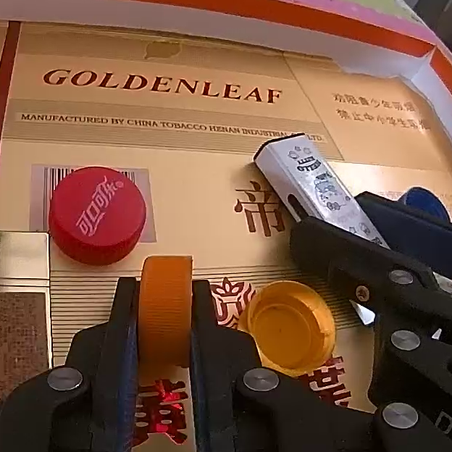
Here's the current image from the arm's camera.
Answer false or true: the orange cap located at 165,306 is to the left of the red cap located at 96,214.
=> false
If one arm comes in from the left edge of the photo and another from the right, which arm is nearer to the red cap located at 96,214, left or right?
=> left
